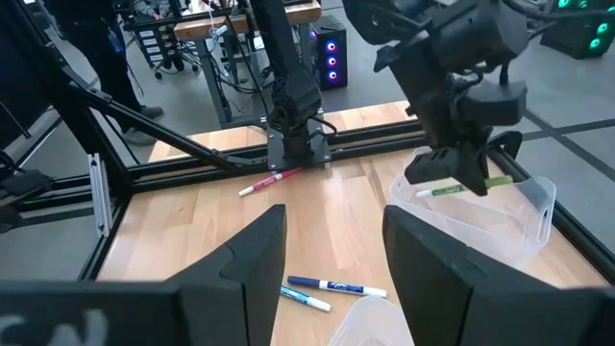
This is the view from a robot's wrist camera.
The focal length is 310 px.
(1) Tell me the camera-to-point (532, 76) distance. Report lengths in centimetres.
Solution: 255 cm
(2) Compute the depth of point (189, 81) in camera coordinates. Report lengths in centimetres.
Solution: 321 cm
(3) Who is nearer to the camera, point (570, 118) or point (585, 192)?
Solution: point (585, 192)
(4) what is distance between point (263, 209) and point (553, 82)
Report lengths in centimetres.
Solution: 289 cm
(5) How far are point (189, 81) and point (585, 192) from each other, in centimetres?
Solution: 330 cm
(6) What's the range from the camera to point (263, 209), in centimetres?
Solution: 57 cm
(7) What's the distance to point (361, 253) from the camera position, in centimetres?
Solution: 47 cm
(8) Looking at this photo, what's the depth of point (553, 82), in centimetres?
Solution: 244 cm
